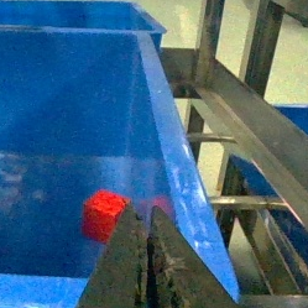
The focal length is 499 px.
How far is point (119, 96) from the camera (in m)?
0.625
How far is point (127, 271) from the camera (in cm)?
7.8
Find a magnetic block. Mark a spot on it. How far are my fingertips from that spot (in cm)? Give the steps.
Where the fingertips would meet: pixel (142, 225), depth ≈ 10.1 cm
Magnetic block: pixel (105, 214), depth ≈ 47.4 cm
Forward = object depth - fingertip depth = 47.4 - 10.1 = 37.3 cm
Right of the fingertips ≈ -0.2 cm
Down from the fingertips ≈ 7.4 cm
Straight-line distance = √(forward² + right² + down²) = √(37.3² + (-0.2)² + 7.4²) = 38.0 cm
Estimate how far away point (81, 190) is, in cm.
57.9
